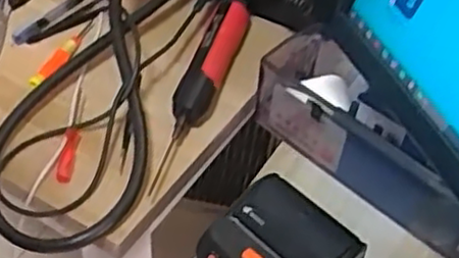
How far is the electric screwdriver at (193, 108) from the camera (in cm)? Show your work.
Edge pixels: (240, 0), (148, 195)
Real size across the view ≈ 20.9 cm
Apparent size = √((240 − 148)² + (195 − 0)²) = 216 px
Focal length ≈ 720 px
Depth = focal length × real size / apparent size = 720 × 20.9 / 216 = 69.7 cm
